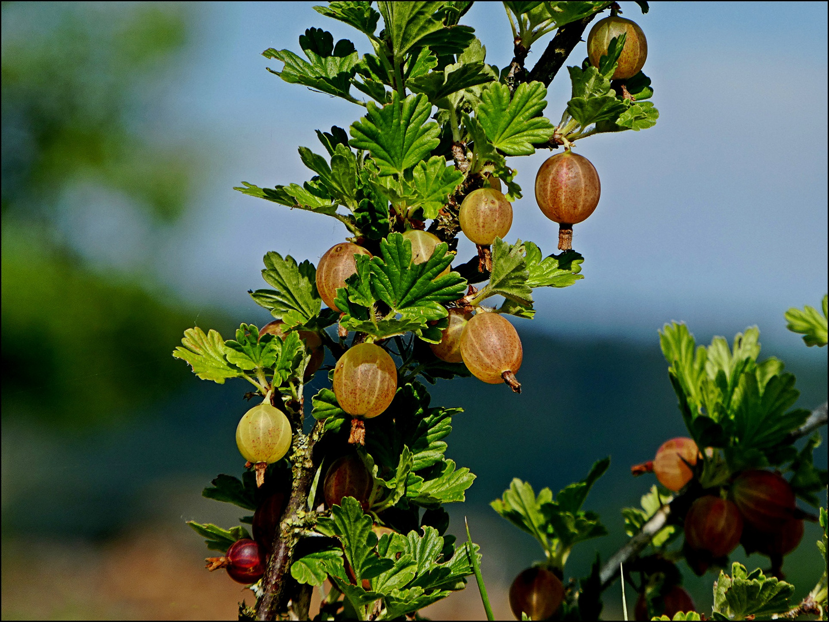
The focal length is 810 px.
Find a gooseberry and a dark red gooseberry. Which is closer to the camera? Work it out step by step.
Gooseberry: at (567, 192), depth ≈ 19.8 cm
Dark red gooseberry: at (713, 526), depth ≈ 23.8 cm
Comparison: 19.8 < 23.8
Answer: gooseberry
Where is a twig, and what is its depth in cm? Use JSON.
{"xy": [559, 50], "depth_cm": 20.1}
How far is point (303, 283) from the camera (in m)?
0.210
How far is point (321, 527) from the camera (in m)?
0.189
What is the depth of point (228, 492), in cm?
22.5
